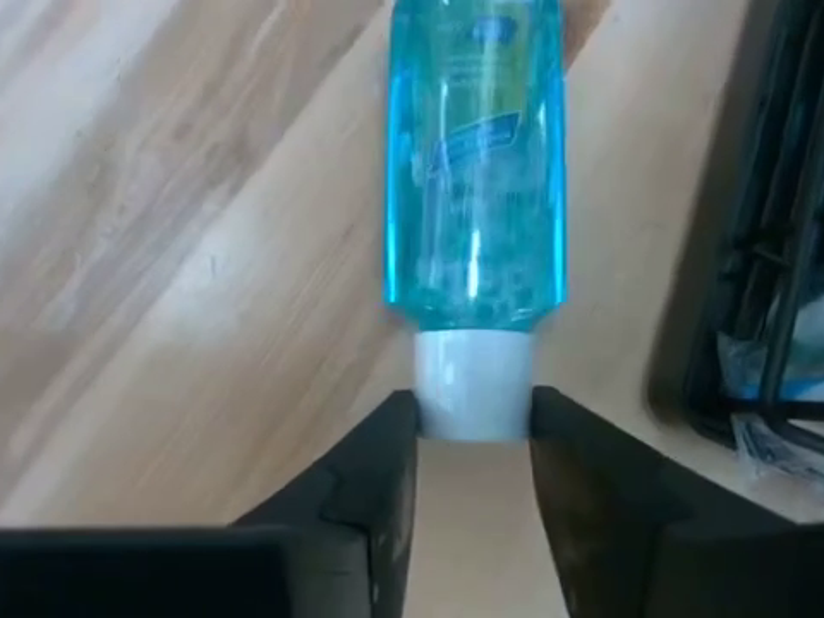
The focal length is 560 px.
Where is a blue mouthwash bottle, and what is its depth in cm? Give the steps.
Position in the image: (474, 163)
Endpoints: (385, 221), (563, 221)
Size in the image = 563 - 385 = 178 px
Actual size ~ 3.2 cm
Depth = focal length * actual size / size in the image = 560 * 3.2 / 178 = 10.1 cm
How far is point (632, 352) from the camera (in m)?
0.116
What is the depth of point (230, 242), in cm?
10.7
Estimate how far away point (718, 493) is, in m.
0.065
